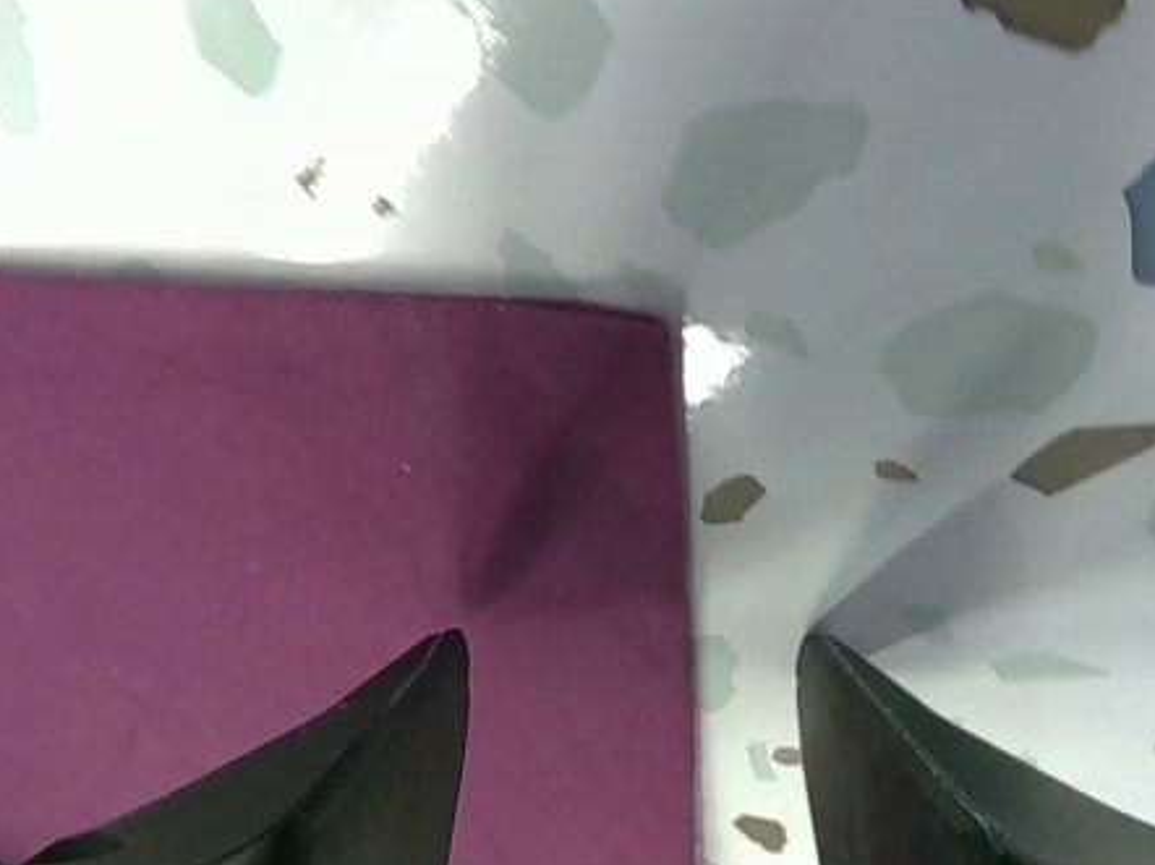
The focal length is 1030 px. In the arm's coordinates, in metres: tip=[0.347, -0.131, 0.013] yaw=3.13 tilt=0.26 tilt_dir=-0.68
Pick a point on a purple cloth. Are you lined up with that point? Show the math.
Purple cloth: pixel (111, 526)
Spot straight below the gripper: (637, 635)
Error right in the picture ≈ -0.083 m
Error up in the picture ≈ 0.008 m
Picture right, in the arm's axes = (cos(yaw), sin(yaw)) = (cos(3.13), sin(3.13)) = (-1.000, 0.012)
Picture up, in the arm's axes = (-sin(yaw), cos(yaw)) = (-0.012, -1.000)
Move = error right · picture right + error up · picture up = -0.083 · (-1.000, 0.012) + 0.008 · (-0.012, -1.000) = (0.083, -0.009) m
Target = tip + move = (0.347, -0.131) + (0.083, -0.009) = (0.430, -0.140) m
Distance to move = √(0.083² + (-0.009)²) = 0.083 m
Lined up (within 0.02 m)? 0.083 ≥ 0.02, so no
